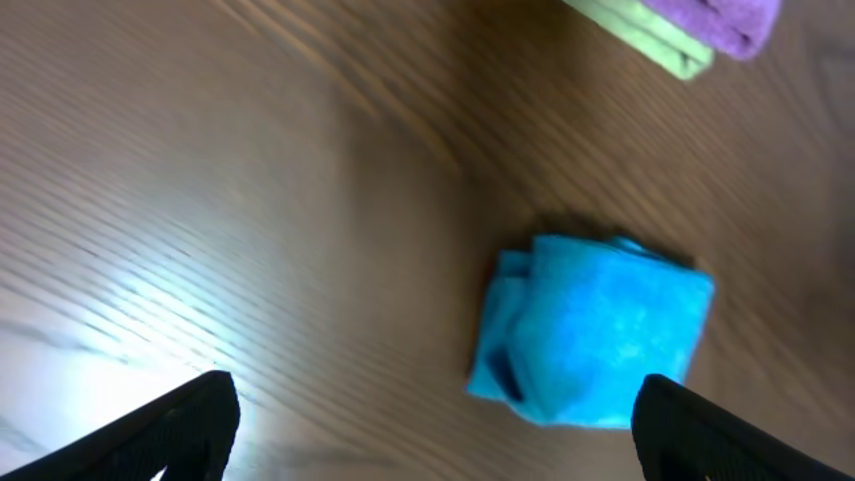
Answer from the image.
1. Gripper needs to go left or right to reach the cloth at (595, 307)?
right
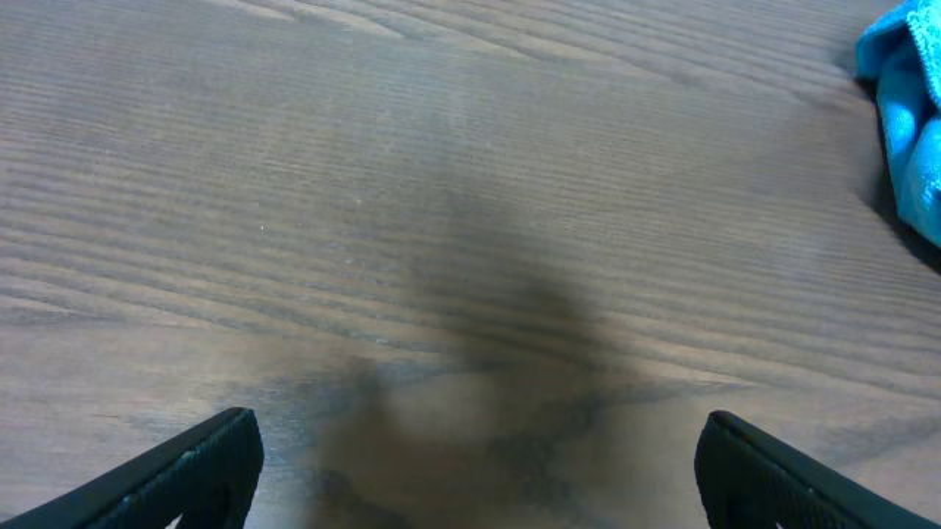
2. Gripper needs to go left or right to reach the cloth at (900, 43)?
right
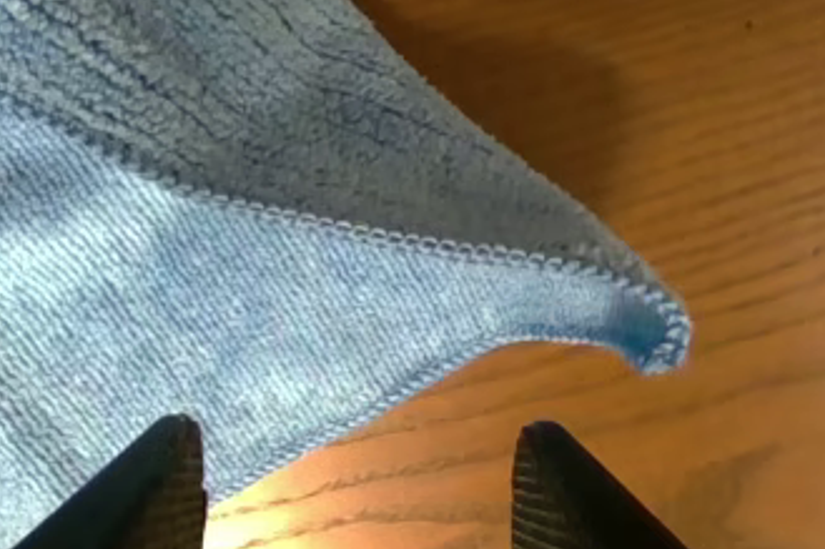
3. Gripper needs to go left or right to reach the cloth at (26, 186)?
left
